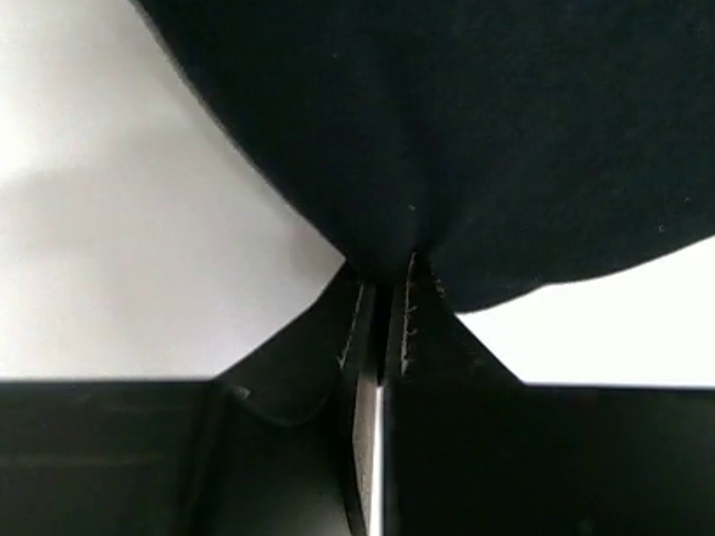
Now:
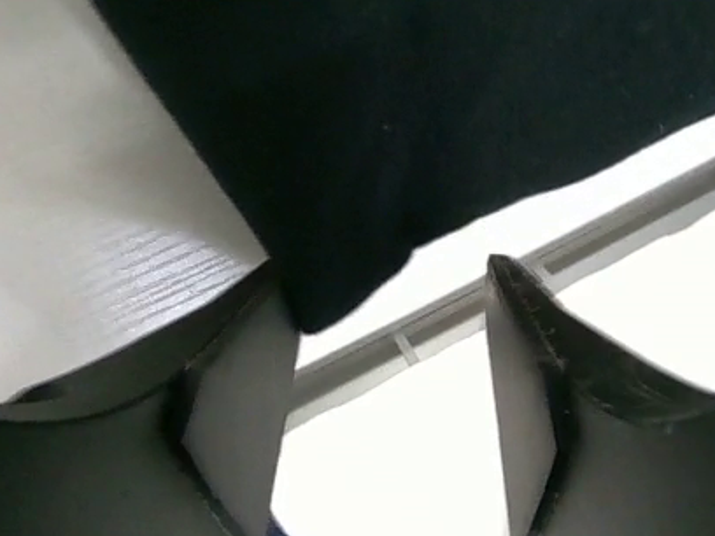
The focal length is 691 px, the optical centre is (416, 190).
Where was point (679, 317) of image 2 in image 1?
out of view
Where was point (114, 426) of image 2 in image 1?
on the gripper
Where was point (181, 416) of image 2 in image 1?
on the gripper
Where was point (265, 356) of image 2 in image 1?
on the gripper
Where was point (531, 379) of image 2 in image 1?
on the gripper
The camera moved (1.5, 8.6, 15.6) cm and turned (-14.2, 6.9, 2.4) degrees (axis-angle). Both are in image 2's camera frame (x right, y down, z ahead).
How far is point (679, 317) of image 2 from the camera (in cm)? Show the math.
Match in image 1: out of view, so can't triangulate
Depth by eye ≈ 30.3 cm
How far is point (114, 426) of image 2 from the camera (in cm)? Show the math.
Match in image 1: it moves with the camera, so can't triangulate
Depth by eye ≈ 6.0 cm
